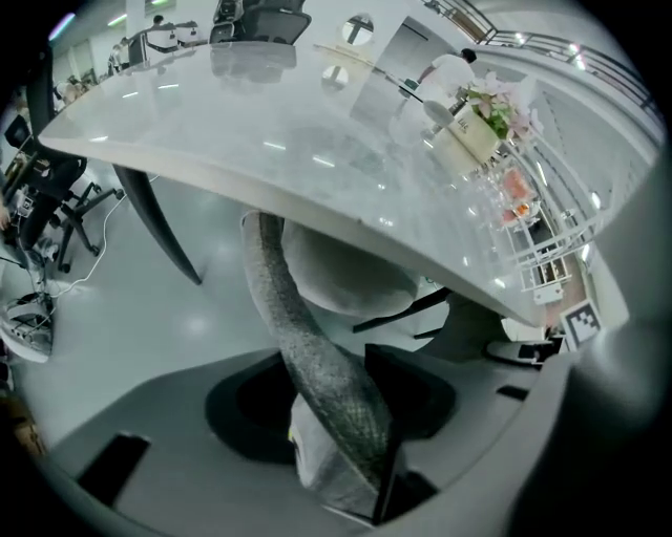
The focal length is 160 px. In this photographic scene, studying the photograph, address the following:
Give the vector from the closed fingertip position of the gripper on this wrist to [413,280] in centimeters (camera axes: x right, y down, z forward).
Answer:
(21.7, -1.8, 32.2)

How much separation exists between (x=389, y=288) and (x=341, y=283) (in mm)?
129

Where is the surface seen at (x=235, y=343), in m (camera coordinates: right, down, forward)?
(-0.430, 0.323, 0.576)

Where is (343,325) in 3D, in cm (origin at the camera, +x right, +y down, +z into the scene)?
(4.0, 28.8, 76.5)

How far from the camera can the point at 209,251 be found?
636mm

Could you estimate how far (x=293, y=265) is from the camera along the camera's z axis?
1.086 ft

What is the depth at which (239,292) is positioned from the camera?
2.110 feet

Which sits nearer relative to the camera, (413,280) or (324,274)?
(324,274)

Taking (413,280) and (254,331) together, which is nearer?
(413,280)

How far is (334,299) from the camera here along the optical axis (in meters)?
0.335

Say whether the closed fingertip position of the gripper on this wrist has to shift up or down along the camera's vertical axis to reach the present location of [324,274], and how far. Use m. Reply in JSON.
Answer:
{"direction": "up", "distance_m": 0.041}

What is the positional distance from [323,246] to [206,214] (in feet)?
2.503

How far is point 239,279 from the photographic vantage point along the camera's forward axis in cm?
65.9

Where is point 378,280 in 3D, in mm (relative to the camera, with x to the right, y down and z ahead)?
(106, 30, 385)

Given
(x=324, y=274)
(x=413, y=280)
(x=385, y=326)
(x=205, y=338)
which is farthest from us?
(x=385, y=326)

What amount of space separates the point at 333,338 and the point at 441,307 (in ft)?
2.904

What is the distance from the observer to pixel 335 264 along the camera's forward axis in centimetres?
35.7

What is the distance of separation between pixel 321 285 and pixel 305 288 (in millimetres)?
36

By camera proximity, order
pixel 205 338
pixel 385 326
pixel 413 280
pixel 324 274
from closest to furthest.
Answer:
pixel 324 274 < pixel 413 280 < pixel 205 338 < pixel 385 326

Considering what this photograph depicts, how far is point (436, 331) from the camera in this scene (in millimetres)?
733

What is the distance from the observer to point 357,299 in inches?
13.81

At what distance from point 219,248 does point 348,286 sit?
677 millimetres

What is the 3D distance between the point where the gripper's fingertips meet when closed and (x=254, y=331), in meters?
0.664

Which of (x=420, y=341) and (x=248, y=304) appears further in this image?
(x=420, y=341)

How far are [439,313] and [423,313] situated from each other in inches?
7.39

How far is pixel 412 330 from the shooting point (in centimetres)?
89.8

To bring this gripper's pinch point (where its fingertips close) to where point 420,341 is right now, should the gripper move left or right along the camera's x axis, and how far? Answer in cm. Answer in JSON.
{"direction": "right", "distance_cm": 54.1}
